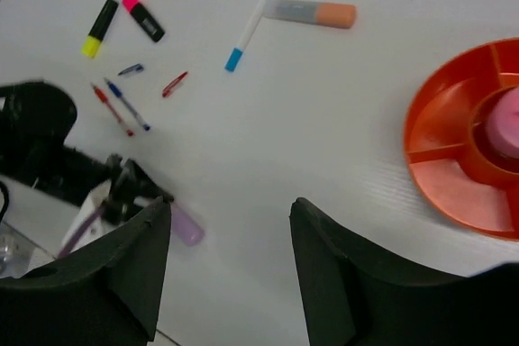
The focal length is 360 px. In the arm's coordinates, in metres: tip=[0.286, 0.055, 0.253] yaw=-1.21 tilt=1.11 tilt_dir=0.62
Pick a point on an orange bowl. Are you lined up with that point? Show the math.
Orange bowl: at (447, 194)
Going straight down, the gripper lands at: (346, 215)
Error right in the image: about 0.095 m
Error up in the image: about 0.017 m
Image right, in the arm's axes = (cos(yaw), sin(yaw)) = (cos(-1.21), sin(-1.21)) = (0.353, -0.936)
Image up, in the arm's axes = (-sin(yaw), cos(yaw)) = (0.936, 0.353)
Move = error right * image right + error up * image up = 0.095 * (0.353, -0.936) + 0.017 * (0.936, 0.353) = (0.049, -0.083) m
Target = tip + move = (0.286, 0.055) + (0.049, -0.083) = (0.335, -0.028) m
Distance to move = sqrt(0.049^2 + (-0.083)^2) = 0.096 m
Lined up (within 0.02 m)? 0.096 >= 0.02, so no
